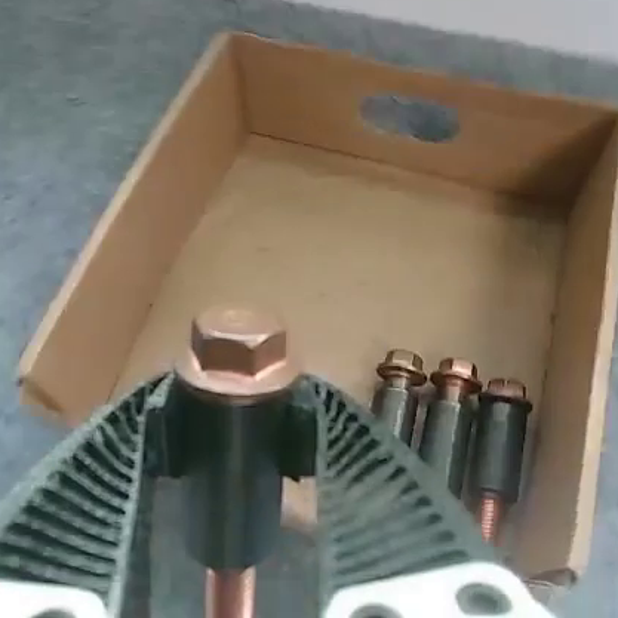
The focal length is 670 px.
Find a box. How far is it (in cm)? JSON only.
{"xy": [430, 214], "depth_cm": 32.8}
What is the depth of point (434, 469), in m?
0.249
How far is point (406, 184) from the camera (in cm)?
33.9
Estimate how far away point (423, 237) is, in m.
0.321
